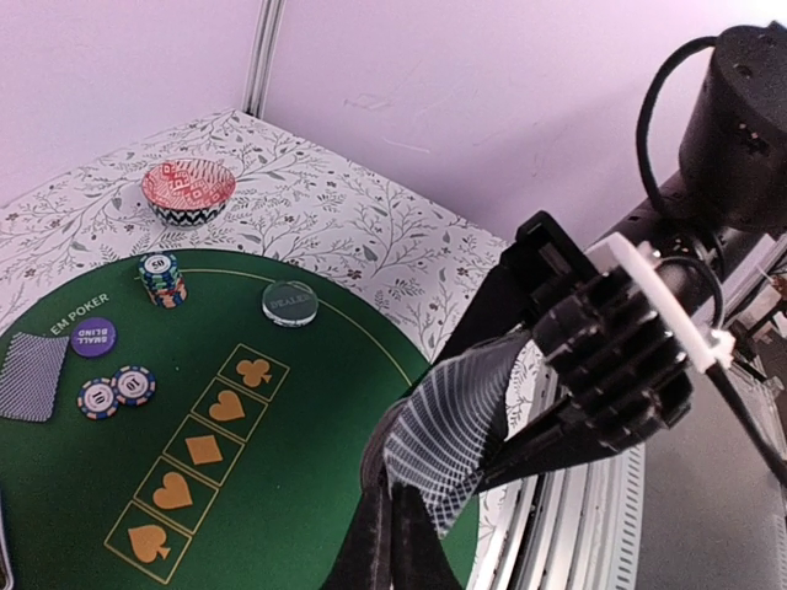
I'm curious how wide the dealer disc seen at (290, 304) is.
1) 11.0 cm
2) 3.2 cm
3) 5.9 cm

3) 5.9 cm

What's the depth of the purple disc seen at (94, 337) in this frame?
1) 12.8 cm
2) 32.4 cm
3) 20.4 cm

2) 32.4 cm

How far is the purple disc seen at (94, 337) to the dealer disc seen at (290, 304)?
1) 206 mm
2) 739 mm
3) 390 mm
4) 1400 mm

1) 206 mm

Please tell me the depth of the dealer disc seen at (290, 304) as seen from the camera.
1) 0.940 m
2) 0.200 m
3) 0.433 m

3) 0.433 m

